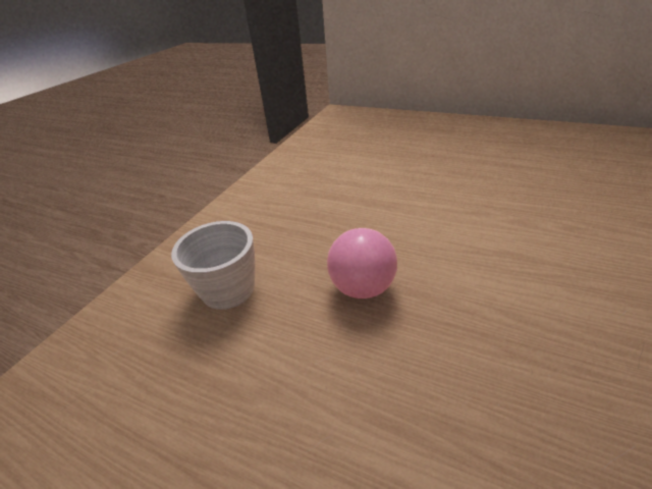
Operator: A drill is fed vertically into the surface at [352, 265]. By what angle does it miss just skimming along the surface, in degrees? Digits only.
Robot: 38
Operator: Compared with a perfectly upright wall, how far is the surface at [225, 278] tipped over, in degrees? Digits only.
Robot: 7
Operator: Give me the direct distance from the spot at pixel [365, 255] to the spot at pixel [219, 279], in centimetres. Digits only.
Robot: 12.7
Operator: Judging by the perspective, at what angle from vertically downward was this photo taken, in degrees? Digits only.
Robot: 51
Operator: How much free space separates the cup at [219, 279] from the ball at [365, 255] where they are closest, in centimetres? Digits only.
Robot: 6.8
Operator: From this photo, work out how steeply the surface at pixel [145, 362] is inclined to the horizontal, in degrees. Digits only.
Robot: 0
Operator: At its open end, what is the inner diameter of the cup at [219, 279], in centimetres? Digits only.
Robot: 6.4
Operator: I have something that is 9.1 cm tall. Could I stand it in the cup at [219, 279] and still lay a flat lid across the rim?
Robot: No.
